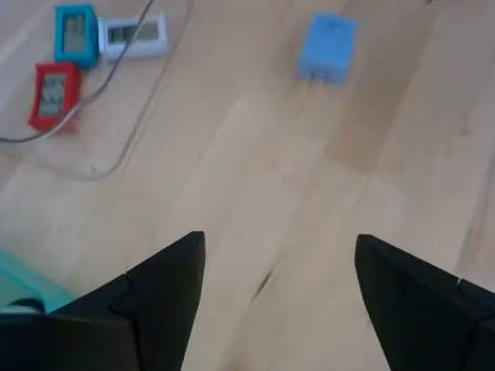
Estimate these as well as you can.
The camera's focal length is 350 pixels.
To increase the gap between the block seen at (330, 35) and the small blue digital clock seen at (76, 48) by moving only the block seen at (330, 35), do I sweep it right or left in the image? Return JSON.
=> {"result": "right"}
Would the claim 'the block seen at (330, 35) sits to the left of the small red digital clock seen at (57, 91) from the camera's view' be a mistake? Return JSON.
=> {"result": "yes"}
